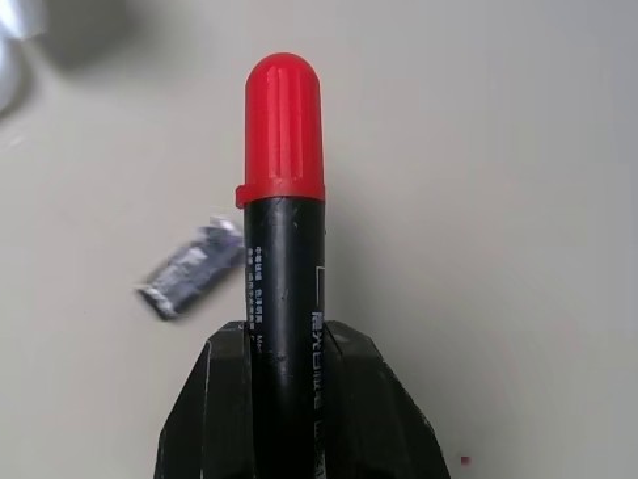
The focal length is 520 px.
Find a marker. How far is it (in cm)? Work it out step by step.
Location: (282, 192)
Edges: (246, 305), (322, 304)
Span in pixels = √((322 - 246)² + (305 - 304)²) = 76 px
Real span ≈ 1.6 cm
Distance from the camera = focal length × real span / span in pixels = 520 × 1.6 / 76 = 10.9 cm
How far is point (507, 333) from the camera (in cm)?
21.1
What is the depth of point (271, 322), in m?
0.11
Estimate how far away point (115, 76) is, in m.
0.20
